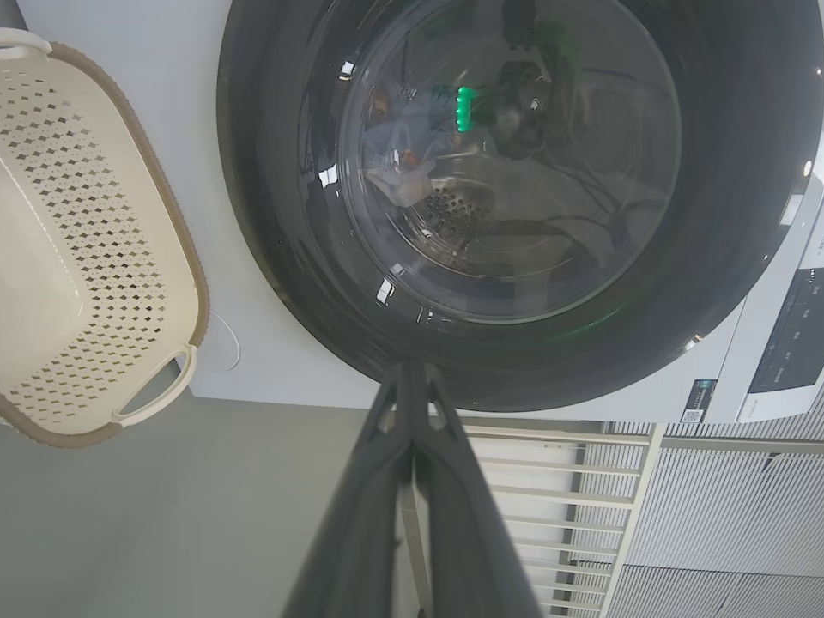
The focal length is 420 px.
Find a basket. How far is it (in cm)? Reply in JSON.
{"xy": [40, 290], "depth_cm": 40.8}
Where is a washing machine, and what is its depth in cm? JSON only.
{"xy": [563, 196], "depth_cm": 36.7}
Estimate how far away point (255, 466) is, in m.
0.750
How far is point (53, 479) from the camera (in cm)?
40.5
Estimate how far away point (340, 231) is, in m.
0.391
